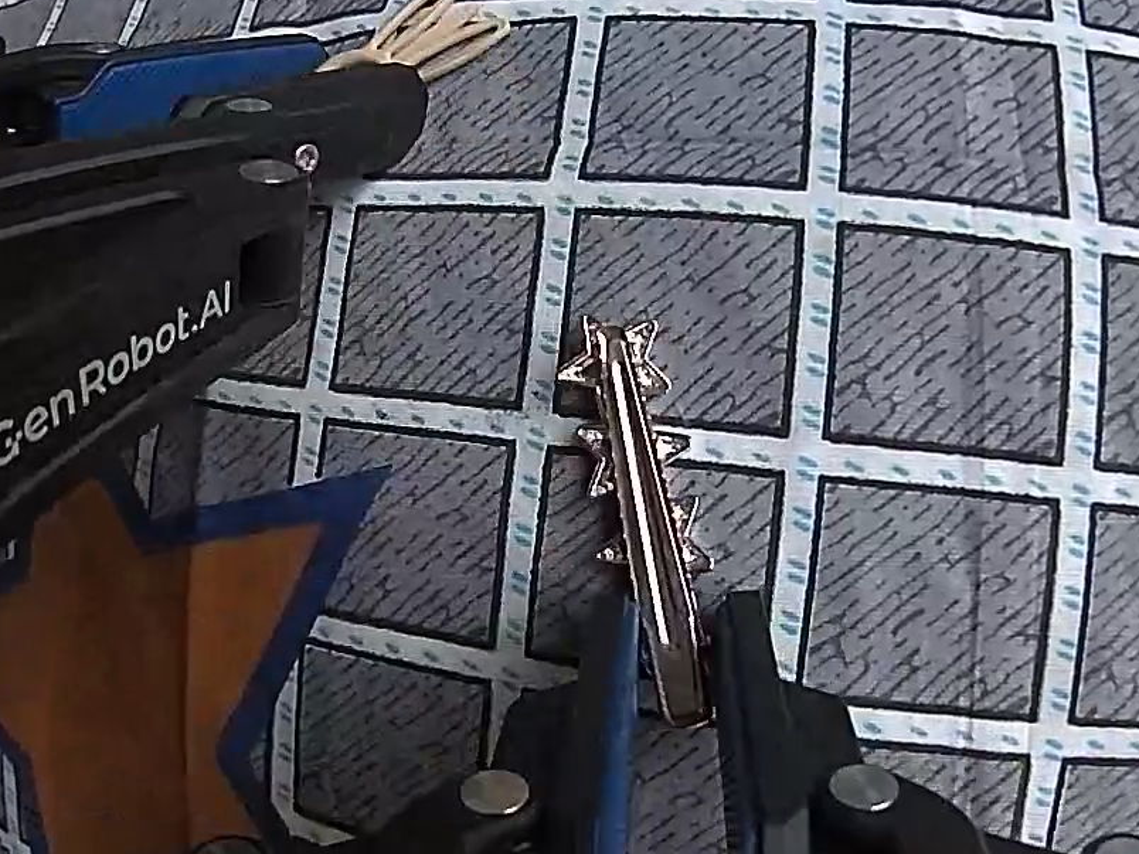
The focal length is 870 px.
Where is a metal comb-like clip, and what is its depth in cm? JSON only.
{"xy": [632, 456], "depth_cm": 13.3}
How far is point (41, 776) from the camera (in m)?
0.15
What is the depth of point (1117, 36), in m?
0.13
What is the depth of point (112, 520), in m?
0.16
